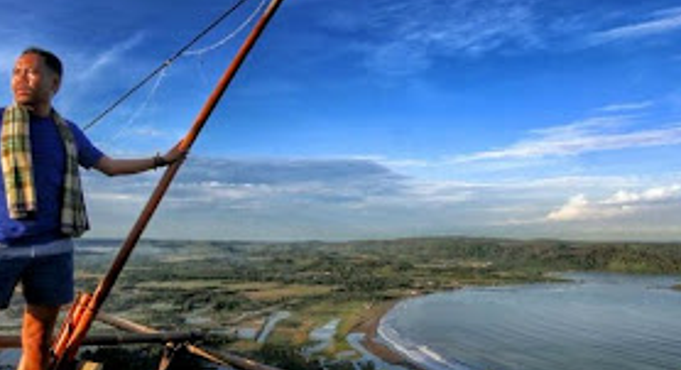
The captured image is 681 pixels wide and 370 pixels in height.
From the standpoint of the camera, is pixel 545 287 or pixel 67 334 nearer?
pixel 67 334

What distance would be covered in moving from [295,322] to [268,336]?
12.6ft

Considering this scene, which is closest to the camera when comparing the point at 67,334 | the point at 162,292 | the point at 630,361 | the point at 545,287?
the point at 67,334

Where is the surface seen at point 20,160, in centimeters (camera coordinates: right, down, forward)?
(-154, -11, 283)

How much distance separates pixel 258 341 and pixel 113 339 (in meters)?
22.6

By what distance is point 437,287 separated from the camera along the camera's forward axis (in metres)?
48.6

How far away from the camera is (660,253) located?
51.4 meters

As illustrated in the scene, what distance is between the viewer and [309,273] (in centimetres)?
4867

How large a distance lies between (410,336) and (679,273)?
29.4 metres

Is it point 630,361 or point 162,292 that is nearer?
point 630,361

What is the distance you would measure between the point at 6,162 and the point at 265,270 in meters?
46.6

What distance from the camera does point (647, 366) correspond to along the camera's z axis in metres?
22.6

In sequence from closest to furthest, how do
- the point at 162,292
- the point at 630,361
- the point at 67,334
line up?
the point at 67,334 → the point at 630,361 → the point at 162,292

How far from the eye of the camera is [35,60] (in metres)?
3.04

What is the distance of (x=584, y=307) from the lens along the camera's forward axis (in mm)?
35603

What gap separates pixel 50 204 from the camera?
2.95 m

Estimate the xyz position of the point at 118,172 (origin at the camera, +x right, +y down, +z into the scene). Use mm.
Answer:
(-1243, -53, 3325)

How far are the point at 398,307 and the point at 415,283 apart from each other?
38.8ft

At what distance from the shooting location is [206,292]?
113ft

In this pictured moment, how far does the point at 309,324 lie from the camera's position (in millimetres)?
30505

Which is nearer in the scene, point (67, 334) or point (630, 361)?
point (67, 334)

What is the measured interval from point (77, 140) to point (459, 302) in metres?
39.2

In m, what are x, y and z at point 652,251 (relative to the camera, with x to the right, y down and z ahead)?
(25.73, 5.94, 53.13)
